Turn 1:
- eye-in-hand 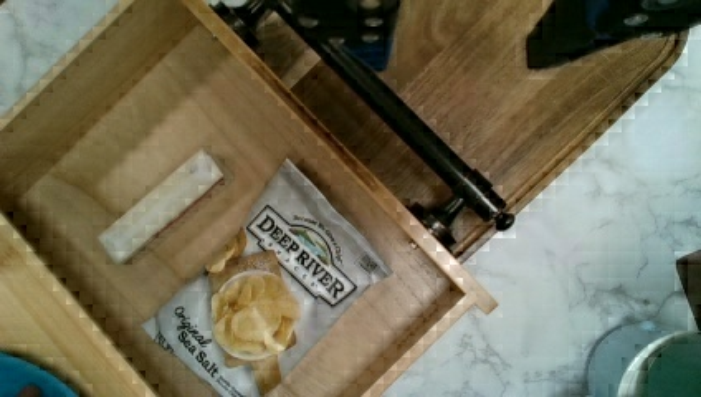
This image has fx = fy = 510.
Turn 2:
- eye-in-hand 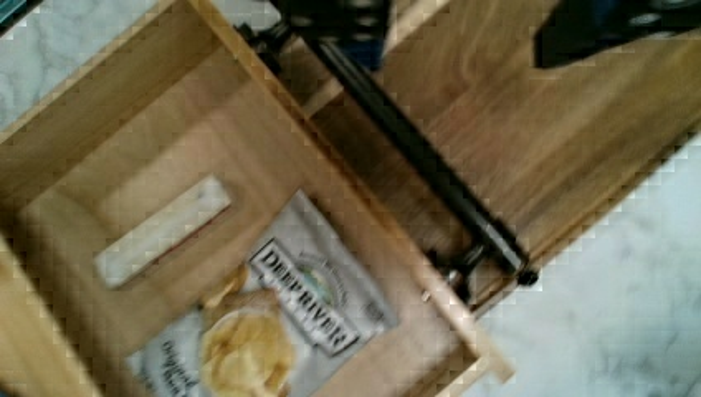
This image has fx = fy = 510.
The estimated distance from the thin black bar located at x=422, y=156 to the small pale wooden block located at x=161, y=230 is 21 cm.
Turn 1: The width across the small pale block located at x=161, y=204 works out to 3 cm.
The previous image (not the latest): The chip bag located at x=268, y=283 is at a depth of 41 cm.
